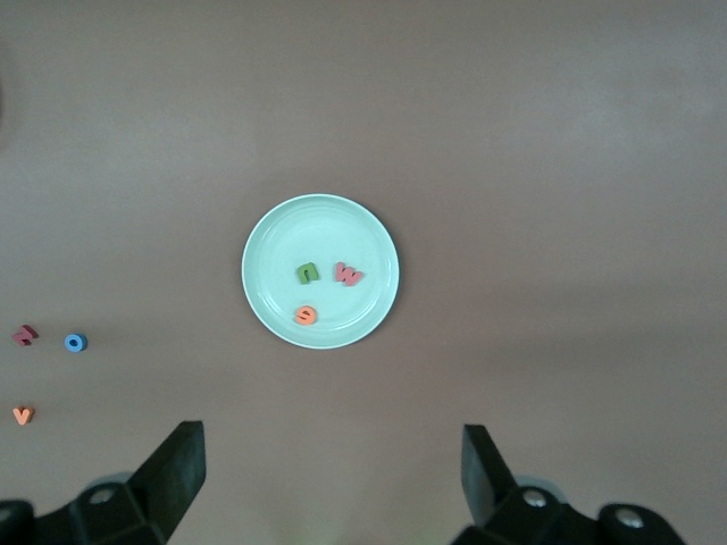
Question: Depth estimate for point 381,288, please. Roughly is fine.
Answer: 57 centimeters

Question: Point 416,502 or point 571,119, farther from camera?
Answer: point 416,502

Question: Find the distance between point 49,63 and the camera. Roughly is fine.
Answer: 54 centimeters

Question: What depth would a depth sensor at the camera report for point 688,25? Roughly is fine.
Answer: 52 centimeters

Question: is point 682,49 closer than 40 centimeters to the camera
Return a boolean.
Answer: false

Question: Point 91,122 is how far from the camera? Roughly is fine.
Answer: 55 centimeters

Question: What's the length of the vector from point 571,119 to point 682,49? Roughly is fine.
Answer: 15 centimeters

